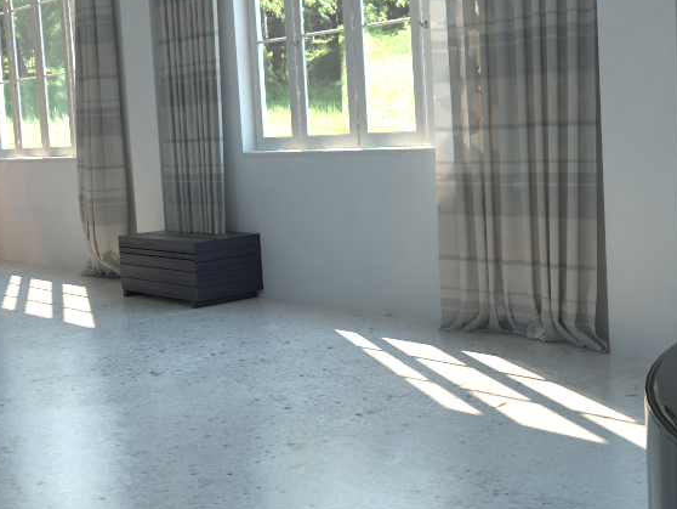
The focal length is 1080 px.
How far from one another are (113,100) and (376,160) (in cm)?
269

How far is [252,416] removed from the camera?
4087 mm

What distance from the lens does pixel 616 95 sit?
4564 millimetres

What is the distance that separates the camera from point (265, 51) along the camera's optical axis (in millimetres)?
6689

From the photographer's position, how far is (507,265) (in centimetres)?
517

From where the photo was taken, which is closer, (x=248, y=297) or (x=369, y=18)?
(x=369, y=18)

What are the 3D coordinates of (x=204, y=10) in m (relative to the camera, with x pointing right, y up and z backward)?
(-0.86, 1.56, -6.81)

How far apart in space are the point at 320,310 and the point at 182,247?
98 centimetres

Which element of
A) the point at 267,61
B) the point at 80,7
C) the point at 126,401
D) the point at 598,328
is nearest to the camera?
the point at 126,401

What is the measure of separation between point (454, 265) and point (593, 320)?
874mm

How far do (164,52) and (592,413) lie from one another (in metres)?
4.32

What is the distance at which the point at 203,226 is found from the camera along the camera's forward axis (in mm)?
7063

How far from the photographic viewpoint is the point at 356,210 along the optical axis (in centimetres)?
608

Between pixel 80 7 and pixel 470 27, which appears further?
pixel 80 7

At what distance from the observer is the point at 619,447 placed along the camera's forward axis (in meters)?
3.48

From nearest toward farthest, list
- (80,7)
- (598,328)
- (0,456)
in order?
(0,456) → (598,328) → (80,7)

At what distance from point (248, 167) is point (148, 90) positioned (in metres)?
1.08

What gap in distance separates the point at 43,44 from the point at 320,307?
4.08 meters

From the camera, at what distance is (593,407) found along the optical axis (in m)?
3.95

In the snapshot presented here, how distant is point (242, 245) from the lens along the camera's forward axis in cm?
671

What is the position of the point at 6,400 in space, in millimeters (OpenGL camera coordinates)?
(-1403, -615, -4542)

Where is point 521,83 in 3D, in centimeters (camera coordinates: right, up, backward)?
(84, 79, -496)

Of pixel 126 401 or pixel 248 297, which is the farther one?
pixel 248 297
